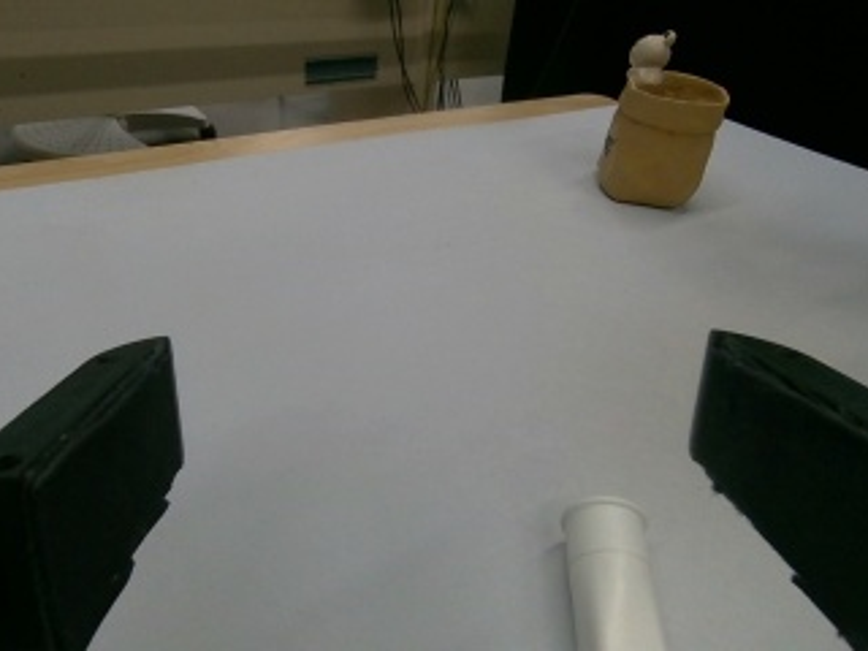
Query: In the real world, how wide is the tan fabric pouch? In metres, please. Return JSON.
Result: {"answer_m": 0.068}
Query: distance between the white tube at [614, 576] and the tan fabric pouch at [663, 134]? In metres, please. Return JSON.
Result: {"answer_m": 0.318}
Query: Could you figure out which of the white tube and the tan fabric pouch is farther away? Return JSON.
Result: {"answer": "tan fabric pouch"}
Query: Check the length of the tan fabric pouch. In metres, please. Return JSON.
Result: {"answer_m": 0.100}
